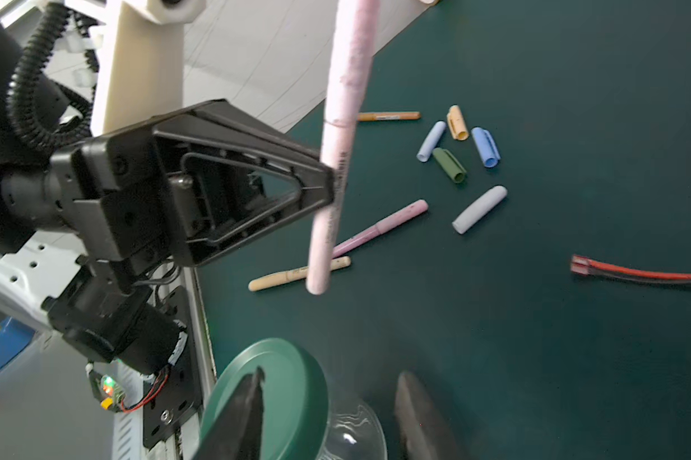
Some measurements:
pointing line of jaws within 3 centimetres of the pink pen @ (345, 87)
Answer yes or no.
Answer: no
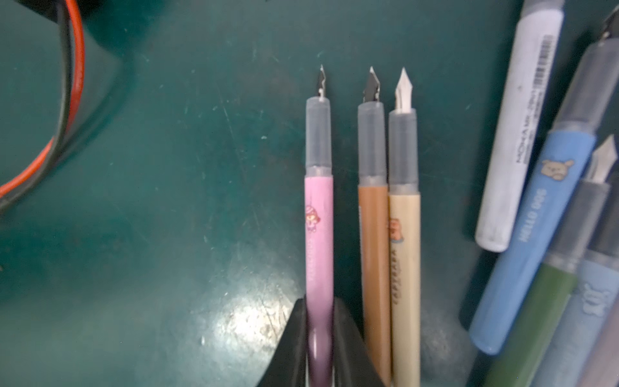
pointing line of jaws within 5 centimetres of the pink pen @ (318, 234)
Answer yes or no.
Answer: yes
